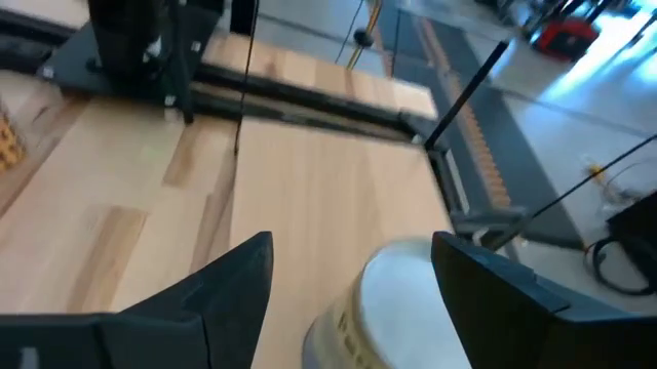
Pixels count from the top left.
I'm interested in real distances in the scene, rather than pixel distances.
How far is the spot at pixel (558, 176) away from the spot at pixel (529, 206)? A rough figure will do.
498 mm
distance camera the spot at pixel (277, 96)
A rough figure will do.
404 mm
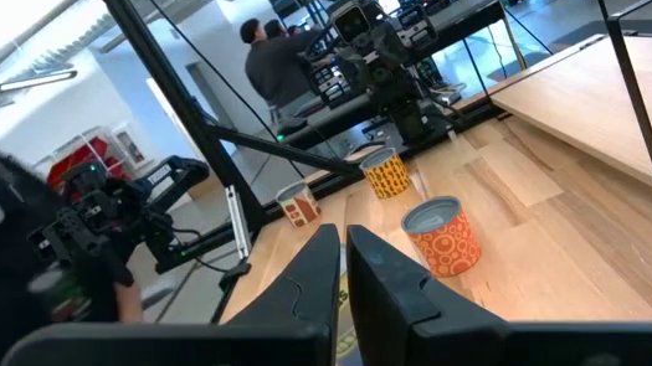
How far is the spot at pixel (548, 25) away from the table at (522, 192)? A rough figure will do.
3848 mm
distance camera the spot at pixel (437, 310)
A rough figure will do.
63 mm
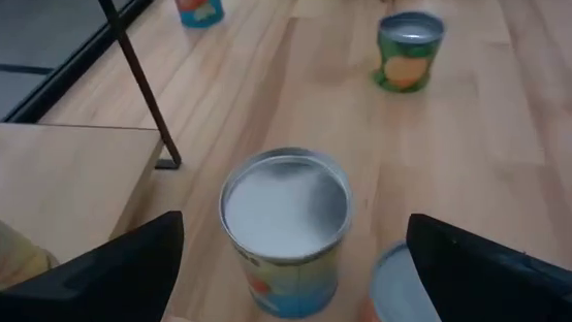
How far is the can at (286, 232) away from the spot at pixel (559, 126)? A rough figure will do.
304 mm
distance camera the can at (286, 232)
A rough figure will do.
161 mm
